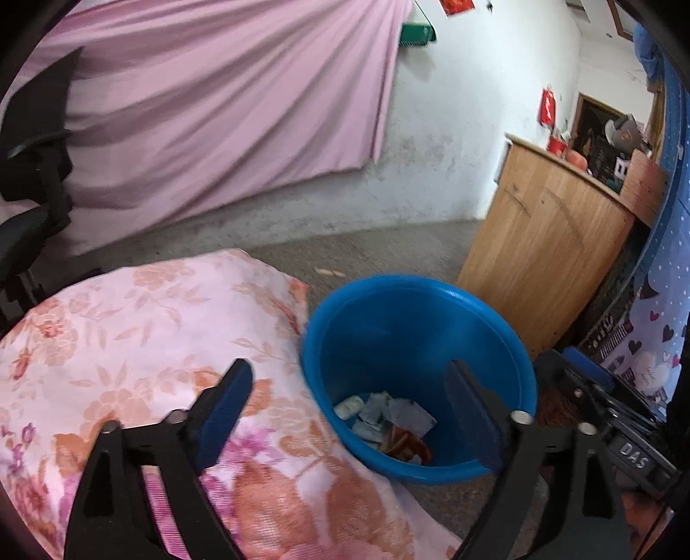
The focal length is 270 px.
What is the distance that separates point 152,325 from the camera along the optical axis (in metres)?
0.193

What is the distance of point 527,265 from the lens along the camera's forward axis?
60.8 cm

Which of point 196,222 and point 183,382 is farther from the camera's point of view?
point 196,222

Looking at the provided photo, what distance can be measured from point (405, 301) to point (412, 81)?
1230 mm

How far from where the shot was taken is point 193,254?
1.007 metres

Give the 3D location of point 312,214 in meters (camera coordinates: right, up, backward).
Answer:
(-0.162, 0.367, -1.220)

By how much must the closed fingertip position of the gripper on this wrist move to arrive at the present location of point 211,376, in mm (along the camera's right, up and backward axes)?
(-95, -26, -33)

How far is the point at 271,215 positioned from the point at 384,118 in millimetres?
665

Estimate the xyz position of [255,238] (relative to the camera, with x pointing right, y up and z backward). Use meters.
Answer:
(-0.411, 0.238, -1.140)

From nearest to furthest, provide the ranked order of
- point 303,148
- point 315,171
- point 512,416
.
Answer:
point 512,416
point 303,148
point 315,171

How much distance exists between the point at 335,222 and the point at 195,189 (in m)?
0.724

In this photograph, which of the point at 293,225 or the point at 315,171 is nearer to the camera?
the point at 315,171

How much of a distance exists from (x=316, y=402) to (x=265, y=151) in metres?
0.933

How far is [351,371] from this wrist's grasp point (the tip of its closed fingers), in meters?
0.304

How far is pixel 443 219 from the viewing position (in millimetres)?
1792

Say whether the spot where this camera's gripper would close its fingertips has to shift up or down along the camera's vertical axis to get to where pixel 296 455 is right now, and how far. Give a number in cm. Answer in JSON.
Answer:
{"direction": "down", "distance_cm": 6.1}

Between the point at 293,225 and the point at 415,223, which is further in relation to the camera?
the point at 415,223

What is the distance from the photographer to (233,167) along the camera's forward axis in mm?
814

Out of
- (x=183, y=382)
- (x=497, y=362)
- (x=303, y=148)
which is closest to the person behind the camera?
(x=183, y=382)

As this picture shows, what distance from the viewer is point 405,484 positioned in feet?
0.584

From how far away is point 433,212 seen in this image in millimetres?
1679

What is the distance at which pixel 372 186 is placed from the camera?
1.295m

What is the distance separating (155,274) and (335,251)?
1.042 m

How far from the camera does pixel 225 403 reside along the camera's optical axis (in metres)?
0.080

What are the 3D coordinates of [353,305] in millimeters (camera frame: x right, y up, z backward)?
(9, -17, -323)

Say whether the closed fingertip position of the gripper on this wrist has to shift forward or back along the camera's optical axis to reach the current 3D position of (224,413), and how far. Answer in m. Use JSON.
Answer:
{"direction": "back", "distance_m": 0.052}

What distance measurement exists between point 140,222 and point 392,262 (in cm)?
111.8
